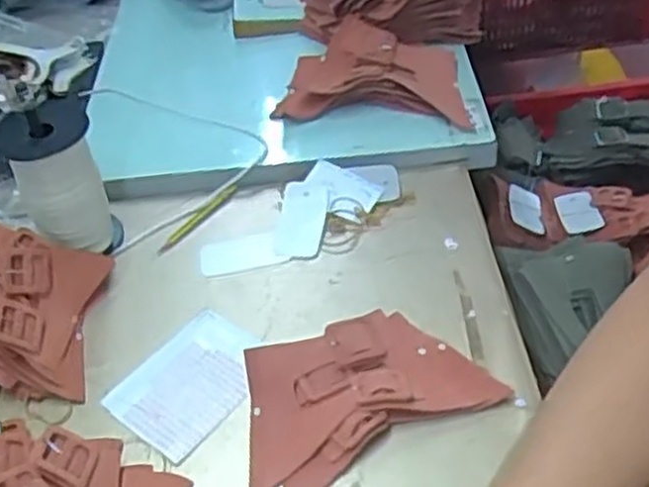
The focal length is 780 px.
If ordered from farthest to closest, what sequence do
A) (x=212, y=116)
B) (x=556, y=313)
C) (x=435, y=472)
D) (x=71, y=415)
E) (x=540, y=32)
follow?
(x=540, y=32) > (x=212, y=116) > (x=556, y=313) > (x=71, y=415) > (x=435, y=472)

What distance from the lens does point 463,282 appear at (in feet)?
2.67

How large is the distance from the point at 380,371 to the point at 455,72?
48.7 cm

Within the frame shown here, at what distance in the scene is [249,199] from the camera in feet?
3.10

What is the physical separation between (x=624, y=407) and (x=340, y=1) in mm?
774

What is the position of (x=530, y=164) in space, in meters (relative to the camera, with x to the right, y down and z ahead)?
(0.321, -0.123, 1.228)

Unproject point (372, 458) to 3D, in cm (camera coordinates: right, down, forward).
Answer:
(4.2, 18.7, 68.0)

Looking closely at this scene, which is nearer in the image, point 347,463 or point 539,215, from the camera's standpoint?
point 347,463

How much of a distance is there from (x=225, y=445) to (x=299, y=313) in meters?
0.17

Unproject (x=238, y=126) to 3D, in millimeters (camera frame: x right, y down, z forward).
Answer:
(-111, -151, 1004)

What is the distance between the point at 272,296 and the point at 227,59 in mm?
467

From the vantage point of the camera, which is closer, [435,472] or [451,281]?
[435,472]

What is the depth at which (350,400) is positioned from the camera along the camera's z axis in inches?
27.75

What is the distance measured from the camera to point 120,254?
2.899 ft

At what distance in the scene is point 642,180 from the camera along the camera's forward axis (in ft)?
3.99

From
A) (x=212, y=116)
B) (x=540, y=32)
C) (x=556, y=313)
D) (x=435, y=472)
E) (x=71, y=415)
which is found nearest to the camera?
(x=435, y=472)

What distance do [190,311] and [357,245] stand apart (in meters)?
0.20

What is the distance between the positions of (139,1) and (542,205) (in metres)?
0.71

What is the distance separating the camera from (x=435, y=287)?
2.666 ft

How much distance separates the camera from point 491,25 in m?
1.64

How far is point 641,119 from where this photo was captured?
125.2cm

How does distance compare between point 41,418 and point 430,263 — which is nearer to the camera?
point 41,418

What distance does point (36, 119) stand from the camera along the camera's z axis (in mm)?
782
